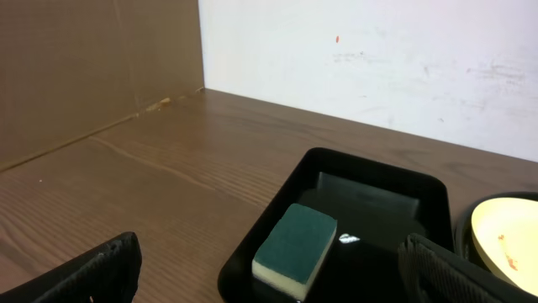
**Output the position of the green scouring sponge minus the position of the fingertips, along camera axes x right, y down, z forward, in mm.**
22, 64, 171

